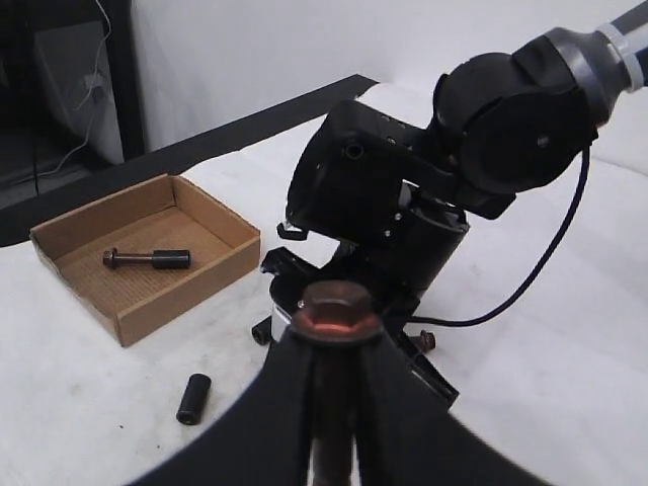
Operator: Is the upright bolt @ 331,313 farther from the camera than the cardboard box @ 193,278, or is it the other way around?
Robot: the cardboard box
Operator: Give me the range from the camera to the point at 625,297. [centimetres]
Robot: around 52.3 cm
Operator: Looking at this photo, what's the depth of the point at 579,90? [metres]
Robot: around 0.255 m
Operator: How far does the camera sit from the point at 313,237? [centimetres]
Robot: around 55.7 cm
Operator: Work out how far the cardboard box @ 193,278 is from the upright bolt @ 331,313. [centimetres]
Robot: around 35.9 cm
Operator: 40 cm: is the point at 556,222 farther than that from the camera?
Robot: yes
